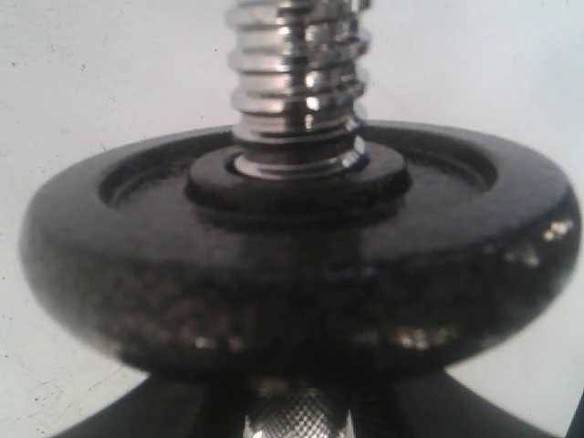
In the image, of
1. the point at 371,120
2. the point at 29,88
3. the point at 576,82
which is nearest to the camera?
the point at 29,88

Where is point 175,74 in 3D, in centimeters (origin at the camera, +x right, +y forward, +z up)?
(-4.2, 16.5, 4.6)

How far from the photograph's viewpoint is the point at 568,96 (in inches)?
9.87

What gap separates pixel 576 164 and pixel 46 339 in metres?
0.268

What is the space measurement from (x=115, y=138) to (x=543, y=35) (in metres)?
0.228

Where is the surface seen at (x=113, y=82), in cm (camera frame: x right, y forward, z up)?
(-6.2, 15.8, 4.1)

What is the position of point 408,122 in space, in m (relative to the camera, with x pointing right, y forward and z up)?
(0.054, 0.207, 0.035)

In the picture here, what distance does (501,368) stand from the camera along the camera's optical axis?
0.763 feet

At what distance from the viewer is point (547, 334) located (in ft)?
0.797

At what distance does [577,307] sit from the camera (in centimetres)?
25.0

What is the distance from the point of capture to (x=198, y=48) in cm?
16.8

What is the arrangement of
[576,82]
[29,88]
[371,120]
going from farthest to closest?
[576,82]
[371,120]
[29,88]

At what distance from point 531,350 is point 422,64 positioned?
16.0cm

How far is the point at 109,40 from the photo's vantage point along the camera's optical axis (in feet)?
0.516

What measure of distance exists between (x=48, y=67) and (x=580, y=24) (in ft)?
0.897

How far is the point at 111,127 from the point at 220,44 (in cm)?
5.1

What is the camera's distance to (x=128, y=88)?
160mm

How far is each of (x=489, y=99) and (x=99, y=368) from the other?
0.216 m

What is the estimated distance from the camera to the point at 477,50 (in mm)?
227

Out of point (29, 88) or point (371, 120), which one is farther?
point (371, 120)

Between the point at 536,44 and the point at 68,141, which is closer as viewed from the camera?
the point at 68,141

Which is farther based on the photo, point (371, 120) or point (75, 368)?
point (371, 120)

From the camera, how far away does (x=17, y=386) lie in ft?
0.517
